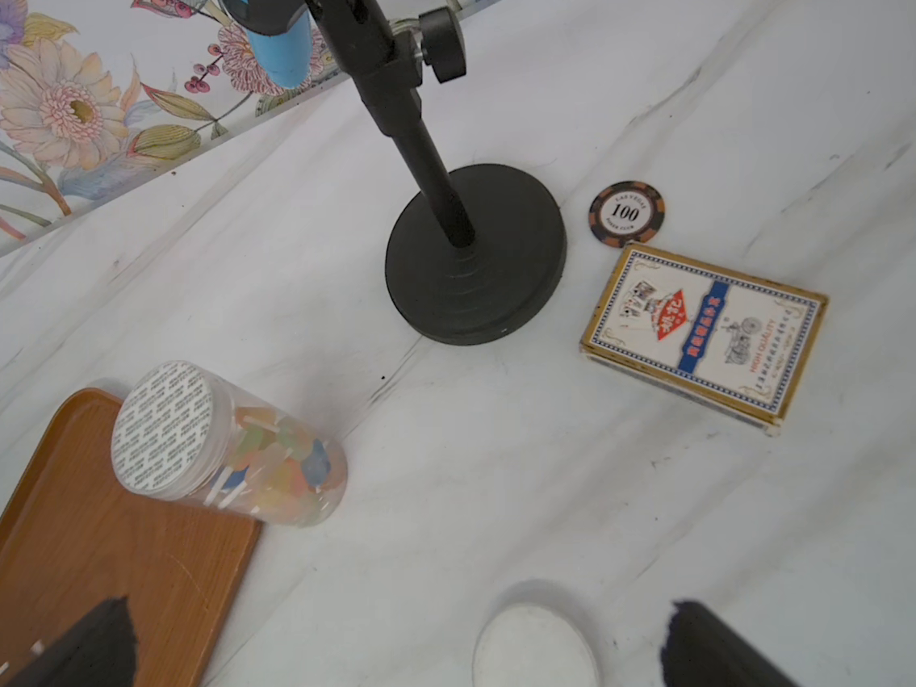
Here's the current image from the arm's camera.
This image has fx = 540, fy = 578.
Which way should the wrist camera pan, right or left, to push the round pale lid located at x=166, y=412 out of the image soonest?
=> right
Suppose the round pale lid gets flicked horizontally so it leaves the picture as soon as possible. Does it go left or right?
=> left
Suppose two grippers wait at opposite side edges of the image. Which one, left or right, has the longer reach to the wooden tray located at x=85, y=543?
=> right
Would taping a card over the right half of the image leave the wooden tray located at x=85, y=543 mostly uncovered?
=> yes
